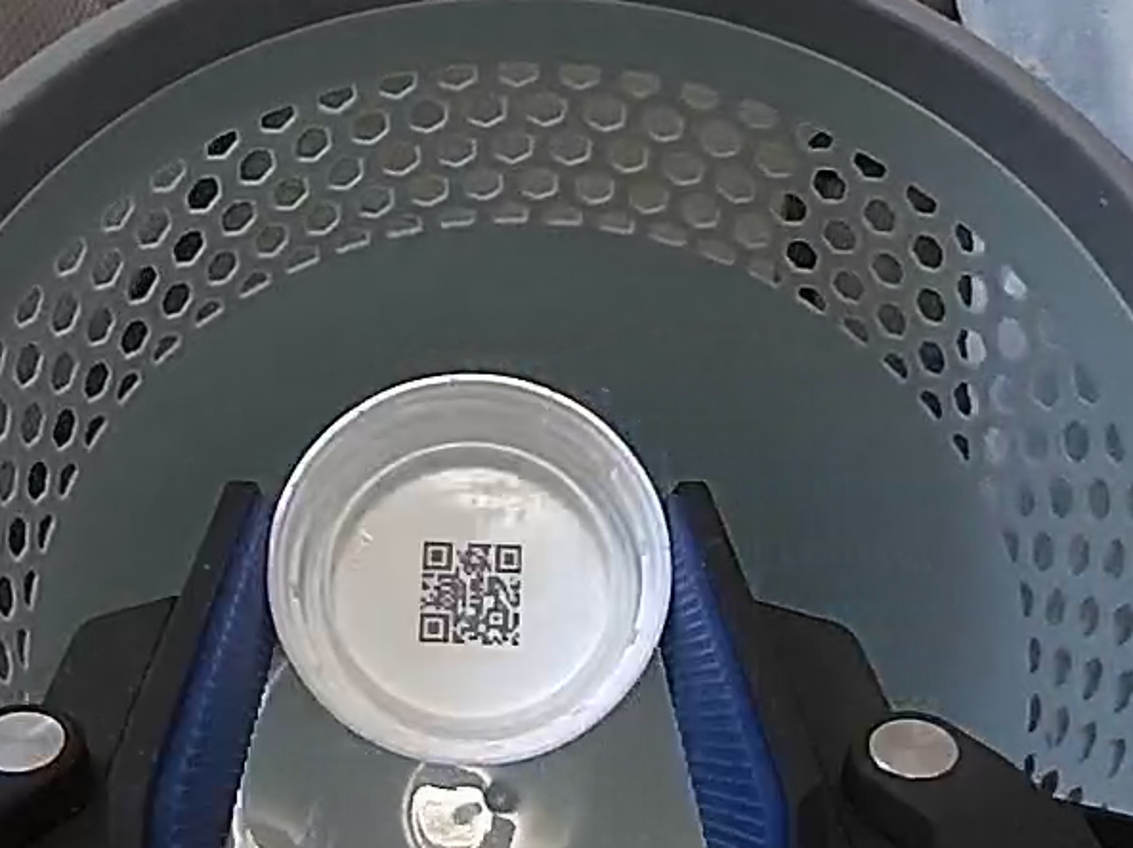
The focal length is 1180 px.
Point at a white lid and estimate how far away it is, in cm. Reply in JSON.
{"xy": [472, 541], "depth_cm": 12.1}
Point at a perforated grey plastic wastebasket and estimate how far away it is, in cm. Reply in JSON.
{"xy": [493, 163], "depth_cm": 29.5}
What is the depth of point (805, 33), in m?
0.251
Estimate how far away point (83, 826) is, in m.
0.073
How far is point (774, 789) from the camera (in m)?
0.075
